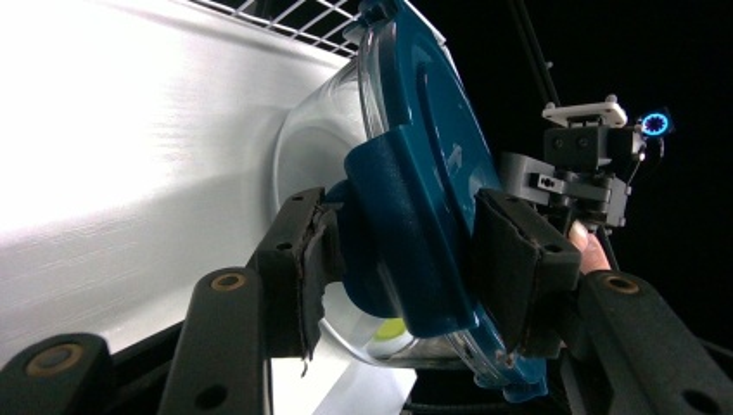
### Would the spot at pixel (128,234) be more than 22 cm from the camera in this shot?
Yep.

